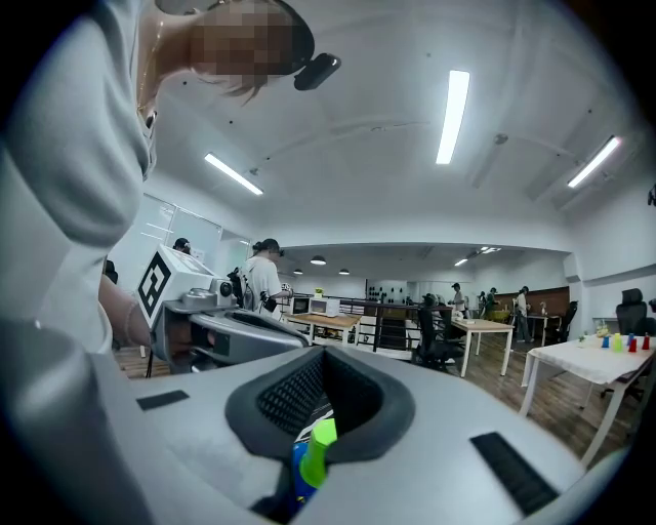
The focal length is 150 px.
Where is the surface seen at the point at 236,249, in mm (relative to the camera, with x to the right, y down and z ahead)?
(-2385, -518, 3709)

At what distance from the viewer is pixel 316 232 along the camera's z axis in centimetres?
311.5

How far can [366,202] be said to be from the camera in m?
2.794

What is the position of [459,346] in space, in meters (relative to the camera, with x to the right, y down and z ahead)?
(1.795, 1.039, 1.597)

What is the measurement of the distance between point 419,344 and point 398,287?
99.96 inches

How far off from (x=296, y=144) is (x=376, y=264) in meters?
3.534

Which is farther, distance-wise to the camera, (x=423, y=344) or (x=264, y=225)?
(x=264, y=225)

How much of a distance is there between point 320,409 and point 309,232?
10.020ft

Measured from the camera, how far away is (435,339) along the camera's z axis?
1635 mm

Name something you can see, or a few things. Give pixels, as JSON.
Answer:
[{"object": "green cup", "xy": [316, 451]}]

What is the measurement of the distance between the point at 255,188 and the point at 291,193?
77.1 cm

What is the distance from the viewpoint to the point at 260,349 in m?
0.098

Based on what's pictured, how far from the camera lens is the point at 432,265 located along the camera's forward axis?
3991 mm

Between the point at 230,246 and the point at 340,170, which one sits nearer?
the point at 340,170

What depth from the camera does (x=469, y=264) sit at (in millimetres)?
3611

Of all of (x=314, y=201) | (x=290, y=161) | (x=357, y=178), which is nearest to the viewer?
(x=290, y=161)

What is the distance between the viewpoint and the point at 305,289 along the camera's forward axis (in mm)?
4811

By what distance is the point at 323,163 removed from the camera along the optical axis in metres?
2.231
